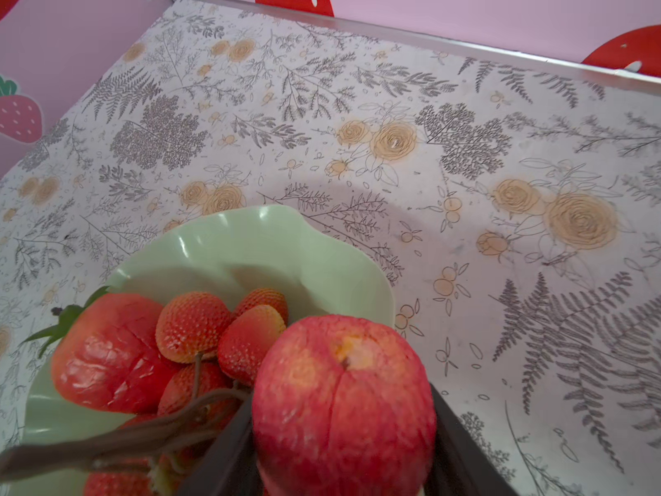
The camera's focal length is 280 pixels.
depth from camera for the surface at x=205, y=264
Tell me briefly.
=> It's roughly 0.198 m from the lens.
Which of these two is further from the camera: the surface at x=468, y=167, the surface at x=450, y=308? Tell me briefly.
=> I think the surface at x=468, y=167.
distance the surface at x=435, y=369 and the surface at x=205, y=264
Tell me briefly.
=> roughly 0.165 m
please estimate depth for the surface at x=435, y=369
Tell me briefly.
=> It's about 0.172 m away.
